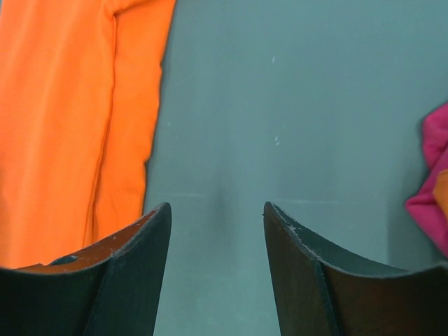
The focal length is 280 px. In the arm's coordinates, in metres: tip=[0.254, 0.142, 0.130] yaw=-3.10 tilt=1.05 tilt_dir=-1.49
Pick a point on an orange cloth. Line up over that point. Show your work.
Orange cloth: pixel (81, 73)
Spot straight below the gripper: (226, 212)
Offset right in the picture ≈ -0.149 m
Offset up in the picture ≈ 0.141 m
Picture right, in the arm's axes = (cos(yaw), sin(yaw)) = (cos(-3.10), sin(-3.10)) = (-0.999, -0.042)
Picture up, in the arm's axes = (-sin(yaw), cos(yaw)) = (0.042, -0.999)
Move = offset right · picture right + offset up · picture up = -0.149 · (-0.999, -0.042) + 0.141 · (0.042, -0.999) = (0.155, -0.135) m
Goal = tip + move = (0.254, 0.142) + (0.155, -0.135) = (0.409, 0.007) m
Distance to move = √(0.155² + (-0.135)²) = 0.206 m
Already lined up (within 0.02 m)? 0.206 ≥ 0.02, so no
